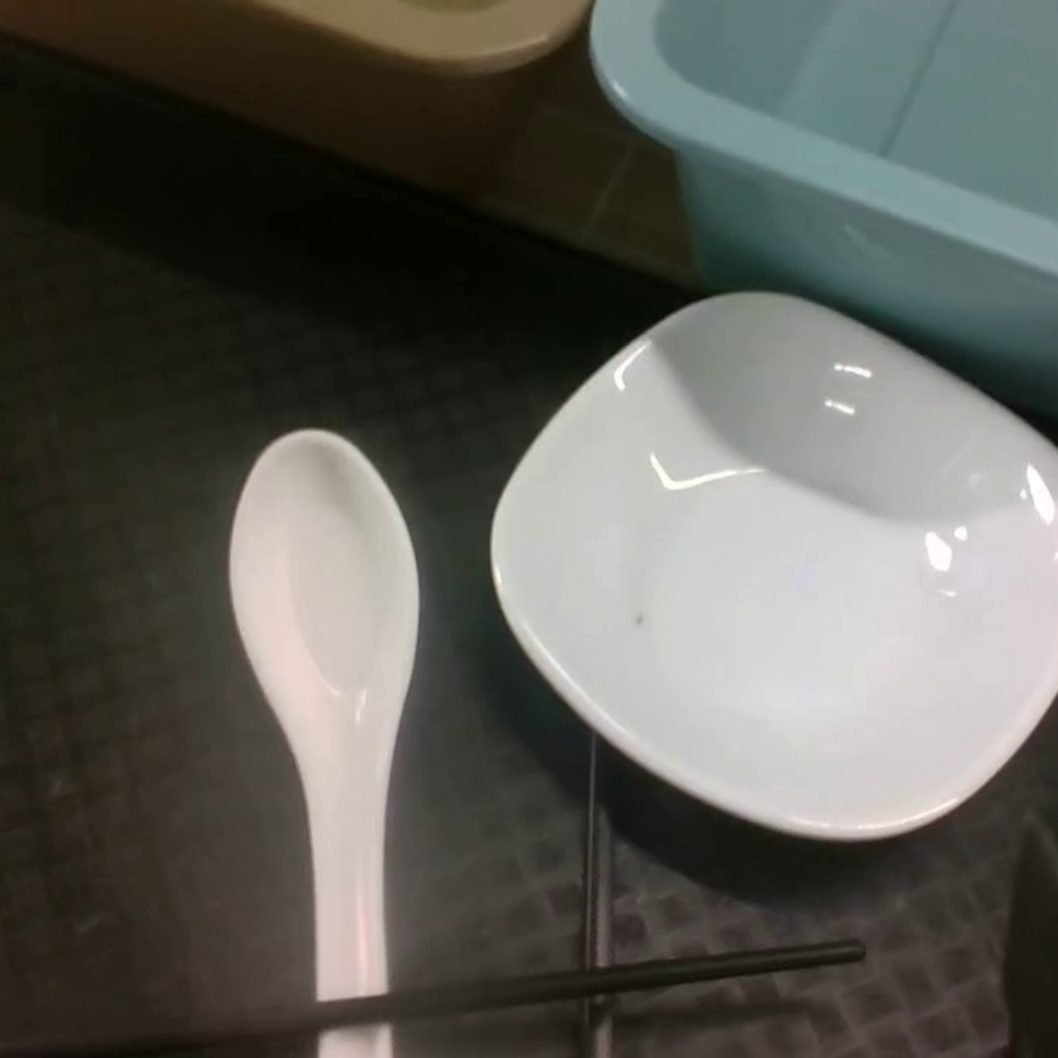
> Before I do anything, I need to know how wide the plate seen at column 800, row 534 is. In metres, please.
0.131 m
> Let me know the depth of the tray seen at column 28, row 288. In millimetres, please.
361 mm
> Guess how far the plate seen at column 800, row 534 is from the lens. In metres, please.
0.339 m
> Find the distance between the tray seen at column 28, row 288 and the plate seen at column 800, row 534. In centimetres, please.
21.7 cm
